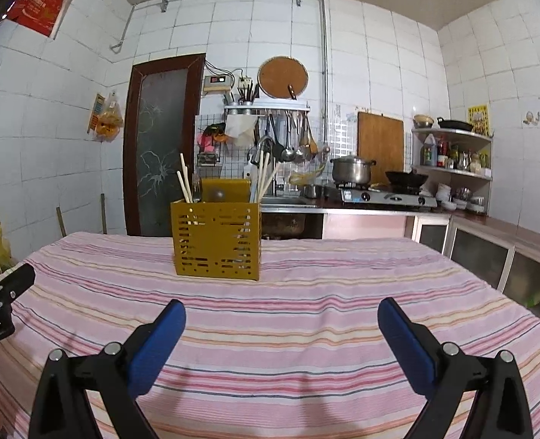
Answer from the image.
[request] How much extra depth does the spot at (229, 115) have over the spot at (229, 362), in m? Just the number.
[reply] 1.22
[request] Let me know the depth of the spot at (407, 404). I need it in m. Just the number.
[reply] 0.12
[request] In the actual world, the spot at (146, 398) is how far from the spot at (383, 318), in m? Just the number.
[reply] 0.20
[request] Tell me how far it is between the spot at (229, 115) and the spot at (277, 77). I need it in m. Just the number.
[reply] 0.49
[request] I need to know if the spot at (277, 77) is closer than 3 m to the camera. (Y/N)
[reply] Y.
[request] What's the depth to the spot at (142, 107), in m? Just the number.
[reply] 1.51
